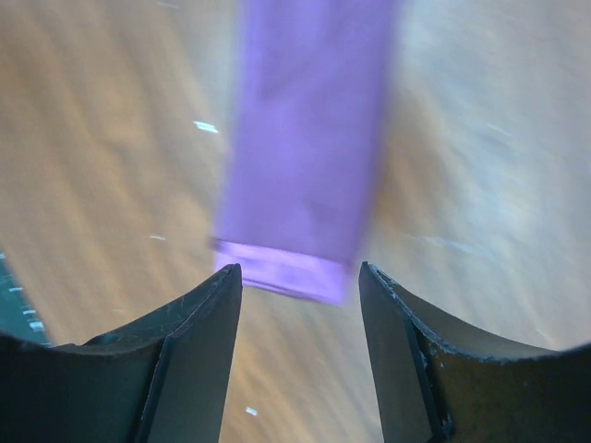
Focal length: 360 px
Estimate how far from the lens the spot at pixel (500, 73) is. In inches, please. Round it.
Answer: 7in.
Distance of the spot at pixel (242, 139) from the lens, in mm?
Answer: 224mm.
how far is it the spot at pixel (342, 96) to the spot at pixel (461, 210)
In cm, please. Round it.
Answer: 9cm.
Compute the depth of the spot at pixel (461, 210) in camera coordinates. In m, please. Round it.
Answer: 0.20m.
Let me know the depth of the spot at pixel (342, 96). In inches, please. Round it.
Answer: 8in.
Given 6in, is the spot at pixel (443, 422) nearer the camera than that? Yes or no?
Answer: Yes.
